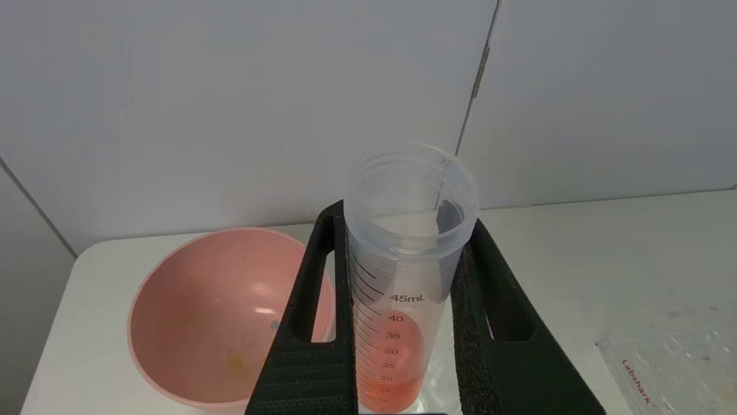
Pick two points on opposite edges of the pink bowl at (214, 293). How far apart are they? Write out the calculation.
Actual span: about 14.0 cm
Opposite edges: (173, 398), (238, 228)
Span in pixels = sqrt((238 - 173)^2 + (398 - 228)^2) = 182 px
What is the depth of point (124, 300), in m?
0.394
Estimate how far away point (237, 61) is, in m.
0.308
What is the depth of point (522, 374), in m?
0.071
